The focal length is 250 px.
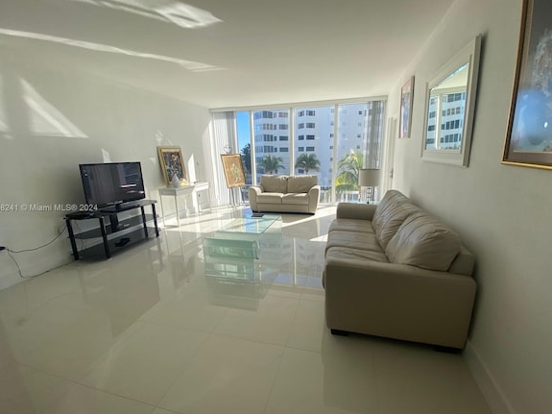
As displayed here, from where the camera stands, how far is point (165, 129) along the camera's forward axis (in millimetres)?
4961

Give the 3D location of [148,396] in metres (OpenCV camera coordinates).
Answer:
(-0.71, 1.06, 1.40)

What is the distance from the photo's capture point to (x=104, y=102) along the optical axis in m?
3.70

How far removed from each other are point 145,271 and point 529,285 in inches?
127

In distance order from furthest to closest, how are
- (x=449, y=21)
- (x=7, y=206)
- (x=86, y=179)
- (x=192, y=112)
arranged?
(x=192, y=112) > (x=86, y=179) > (x=7, y=206) > (x=449, y=21)

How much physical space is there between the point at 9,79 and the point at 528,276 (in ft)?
14.8

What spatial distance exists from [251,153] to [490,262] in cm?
568

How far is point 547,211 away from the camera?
0.97 m

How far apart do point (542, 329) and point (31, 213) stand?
4.30m

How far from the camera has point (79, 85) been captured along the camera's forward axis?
334 cm

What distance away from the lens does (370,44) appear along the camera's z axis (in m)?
2.65

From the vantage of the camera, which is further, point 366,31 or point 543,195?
point 366,31

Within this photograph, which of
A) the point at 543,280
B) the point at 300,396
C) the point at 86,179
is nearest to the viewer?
the point at 543,280

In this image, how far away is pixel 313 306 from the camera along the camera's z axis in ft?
7.00

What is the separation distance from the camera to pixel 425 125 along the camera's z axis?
8.09ft

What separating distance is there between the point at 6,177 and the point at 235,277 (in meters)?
2.59

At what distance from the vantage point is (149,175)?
4547mm

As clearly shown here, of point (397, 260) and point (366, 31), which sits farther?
point (366, 31)

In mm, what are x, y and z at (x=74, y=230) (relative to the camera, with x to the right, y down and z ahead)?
(-2602, 301, 3298)

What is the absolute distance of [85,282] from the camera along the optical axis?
8.89ft

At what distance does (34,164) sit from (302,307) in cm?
335

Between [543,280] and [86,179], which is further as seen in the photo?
[86,179]

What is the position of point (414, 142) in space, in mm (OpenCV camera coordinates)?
(1660, -767, 2946)
